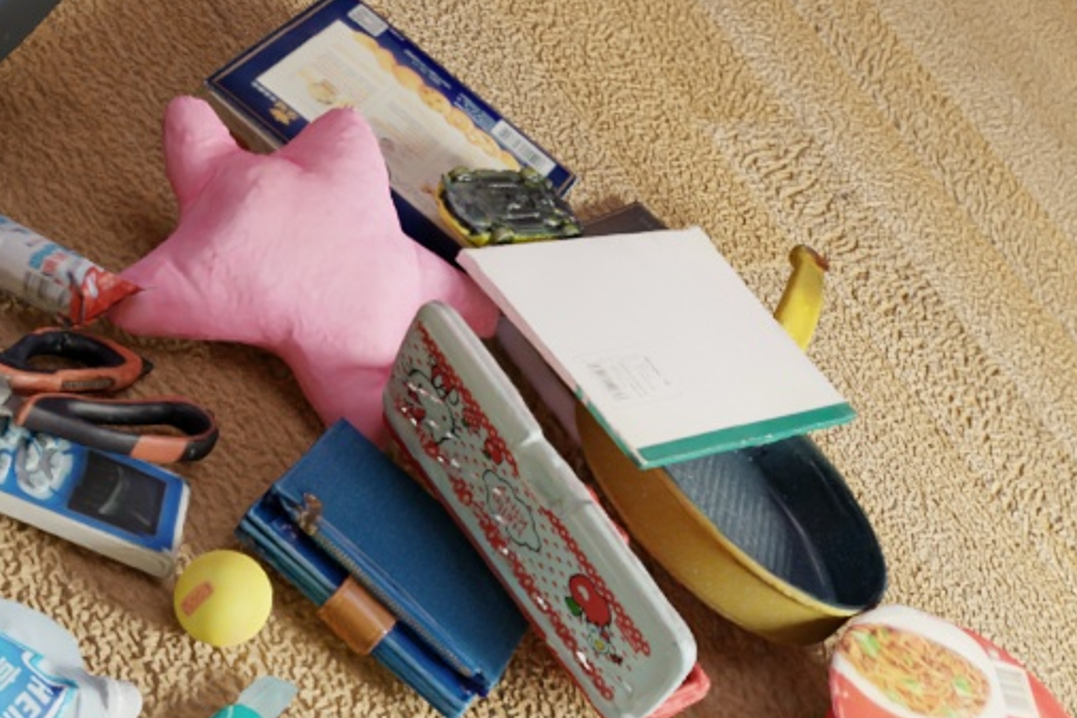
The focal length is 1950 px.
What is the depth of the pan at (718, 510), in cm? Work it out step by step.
Opposite edges: (801, 247), (786, 644)
Physical size ≈ 22.4 cm
Apparent size = √((801 - 786)² + (644 - 247)²) = 397 px
Distance = focal length × physical size / apparent size = 1950 × 22.4 / 397 = 110.0 cm
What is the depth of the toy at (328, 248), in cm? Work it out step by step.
Opposite edges: (165, 164), (498, 315)
Physical size ≈ 18.0 cm
Apparent size = √((498 - 165)² + (315 - 164)²) = 366 px
Distance = focal length × physical size / apparent size = 1950 × 18.0 / 366 = 95.9 cm
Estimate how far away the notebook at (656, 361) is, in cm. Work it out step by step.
Opposite edges: (460, 258), (854, 414)
Physical size ≈ 22.2 cm
Apparent size = √((854 - 460)² + (414 - 258)²) = 424 px
Distance = focal length × physical size / apparent size = 1950 × 22.2 / 424 = 102.1 cm
